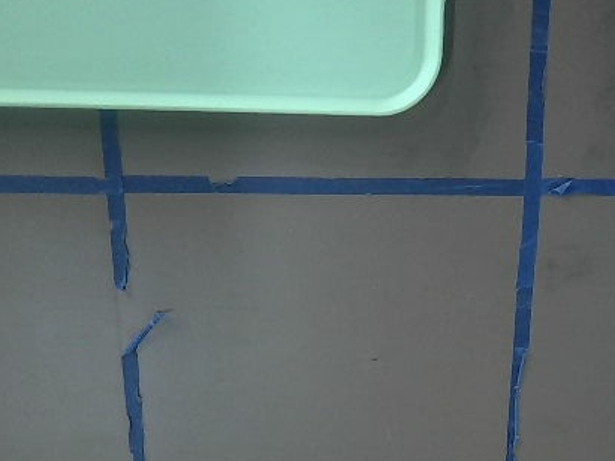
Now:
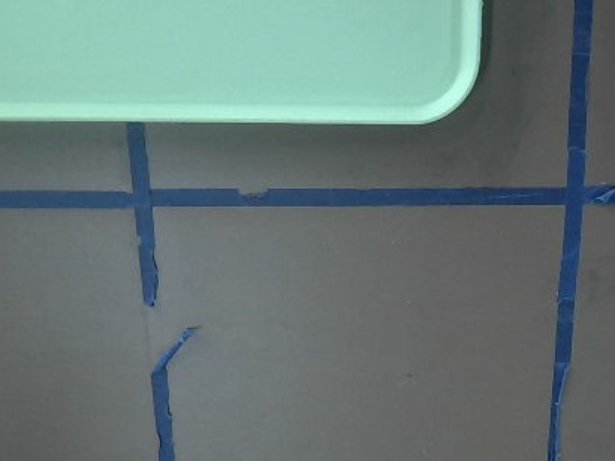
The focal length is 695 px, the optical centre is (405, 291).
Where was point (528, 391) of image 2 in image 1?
[489, 375]
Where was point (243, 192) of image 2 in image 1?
[213, 179]
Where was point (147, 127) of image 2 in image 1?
[119, 115]
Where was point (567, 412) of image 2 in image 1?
[526, 395]
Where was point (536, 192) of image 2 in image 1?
[496, 183]
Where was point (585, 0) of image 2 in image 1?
[543, 0]
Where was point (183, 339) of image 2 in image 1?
[153, 322]
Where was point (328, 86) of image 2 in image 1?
[296, 77]
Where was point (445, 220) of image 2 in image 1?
[408, 209]
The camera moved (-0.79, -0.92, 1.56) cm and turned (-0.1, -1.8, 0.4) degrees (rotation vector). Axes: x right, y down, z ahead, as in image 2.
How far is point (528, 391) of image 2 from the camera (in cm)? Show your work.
Same point in image 1: (489, 375)
Lens distortion: small
Without the rotation = (489, 375) rotated by (0.1, 1.8, -0.4) degrees = (512, 373)
Disparity in y = 373 - 391 = -18 px
Pixels from centre = 373 - 291 = 82 px
Depth = (focal length * move down - pixels from centre * move ahead) / disparity = (695 * (-0.92) - 82 * 1.56) / (-18) = (-639.4 - 127.92) / (-18) = -767.32 / (-18) = 42.6 cm
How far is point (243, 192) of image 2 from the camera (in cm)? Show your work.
Same point in image 1: (213, 179)
Lens distortion: small
Without the rotation = (213, 179) rotated by (0.1, 1.8, -0.4) degrees = (235, 180)
Disparity in y = 180 - 192 = -12 px
Pixels from centre = 180 - 291 = -111 px
Depth = (focal length * move down - pixels from centre * move ahead) / disparity = (695 * (-0.92) - (-111) * 1.56) / (-12) = (-639.4 - (-173.16)) / (-12) = -466.24 / (-12) = 38.9 cm
